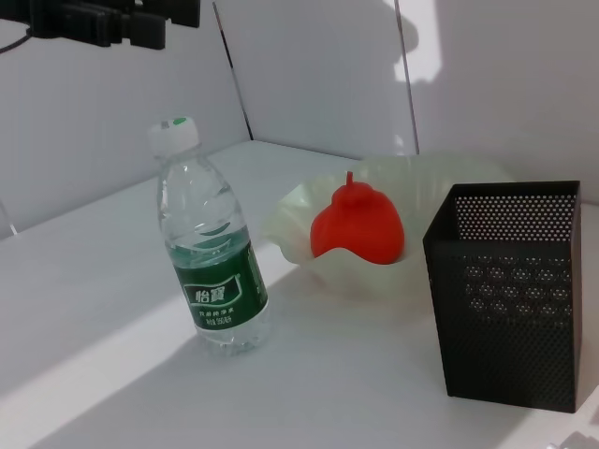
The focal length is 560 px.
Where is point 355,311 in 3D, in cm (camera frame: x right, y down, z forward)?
(4.0, 6.9, 45.3)

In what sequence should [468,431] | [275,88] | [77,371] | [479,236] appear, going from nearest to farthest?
[468,431] < [479,236] < [77,371] < [275,88]

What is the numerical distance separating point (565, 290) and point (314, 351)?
0.632ft

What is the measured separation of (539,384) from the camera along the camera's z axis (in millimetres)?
316

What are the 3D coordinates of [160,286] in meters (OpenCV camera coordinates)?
(-0.145, 0.061, 0.569)

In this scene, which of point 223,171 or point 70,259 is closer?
point 70,259

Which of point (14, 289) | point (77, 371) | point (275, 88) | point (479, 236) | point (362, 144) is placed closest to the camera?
point (479, 236)

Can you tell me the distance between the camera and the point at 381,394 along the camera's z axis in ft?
1.19

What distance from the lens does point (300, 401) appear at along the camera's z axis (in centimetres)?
37.4

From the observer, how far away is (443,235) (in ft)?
1.09

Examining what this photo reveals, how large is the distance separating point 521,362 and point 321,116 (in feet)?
1.81

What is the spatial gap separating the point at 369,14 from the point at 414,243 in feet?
0.92

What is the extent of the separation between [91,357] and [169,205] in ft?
0.58

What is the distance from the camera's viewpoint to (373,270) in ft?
1.37

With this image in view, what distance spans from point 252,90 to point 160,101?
14.7 centimetres

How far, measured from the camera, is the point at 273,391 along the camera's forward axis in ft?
1.27

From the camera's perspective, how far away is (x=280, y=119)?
2.950 ft

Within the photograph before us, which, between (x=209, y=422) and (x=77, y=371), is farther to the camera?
(x=77, y=371)

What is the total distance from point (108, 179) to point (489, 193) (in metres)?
0.68

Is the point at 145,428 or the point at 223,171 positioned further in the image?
the point at 223,171

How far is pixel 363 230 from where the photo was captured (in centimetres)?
48.1

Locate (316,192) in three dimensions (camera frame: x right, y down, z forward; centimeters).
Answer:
(1.1, -3.4, 57.2)

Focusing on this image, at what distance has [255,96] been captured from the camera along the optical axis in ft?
3.05
